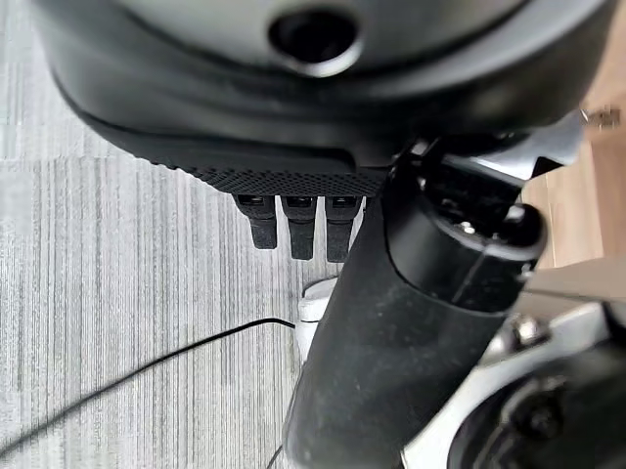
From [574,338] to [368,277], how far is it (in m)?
0.063

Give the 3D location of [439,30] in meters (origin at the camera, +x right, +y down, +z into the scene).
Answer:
(0.016, -0.030, 0.042)

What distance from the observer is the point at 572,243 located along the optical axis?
542mm

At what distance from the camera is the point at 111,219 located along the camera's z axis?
1.815 ft

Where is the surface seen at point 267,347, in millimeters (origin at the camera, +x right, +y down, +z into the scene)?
(-110, 192, 556)

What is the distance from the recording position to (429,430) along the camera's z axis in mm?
95

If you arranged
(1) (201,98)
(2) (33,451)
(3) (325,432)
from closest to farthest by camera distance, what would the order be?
(1) (201,98) → (3) (325,432) → (2) (33,451)

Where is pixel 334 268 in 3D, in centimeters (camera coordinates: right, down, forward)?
(1.5, 4.4, 57.3)

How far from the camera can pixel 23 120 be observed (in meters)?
0.555

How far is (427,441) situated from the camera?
0.320ft

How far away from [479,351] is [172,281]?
1.911 ft

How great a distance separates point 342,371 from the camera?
0.083m

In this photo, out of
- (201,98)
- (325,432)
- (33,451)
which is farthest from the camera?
(33,451)

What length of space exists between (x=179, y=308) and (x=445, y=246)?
0.587m

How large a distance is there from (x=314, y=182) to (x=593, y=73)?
56 mm

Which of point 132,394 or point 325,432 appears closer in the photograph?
point 325,432

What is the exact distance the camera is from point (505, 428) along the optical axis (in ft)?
0.260

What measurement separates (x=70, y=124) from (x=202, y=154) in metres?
0.707

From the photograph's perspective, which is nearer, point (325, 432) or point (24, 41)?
point (325, 432)

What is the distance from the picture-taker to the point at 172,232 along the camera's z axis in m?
0.558

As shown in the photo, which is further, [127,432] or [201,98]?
[127,432]

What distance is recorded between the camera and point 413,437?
0.286ft

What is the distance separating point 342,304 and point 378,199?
0.030m
